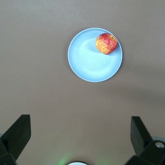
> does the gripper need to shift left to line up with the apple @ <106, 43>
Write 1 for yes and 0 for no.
0
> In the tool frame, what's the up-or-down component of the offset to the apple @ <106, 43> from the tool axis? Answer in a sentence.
It's 0.086 m up.
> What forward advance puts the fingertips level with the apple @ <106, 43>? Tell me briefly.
Approx. 0.407 m.
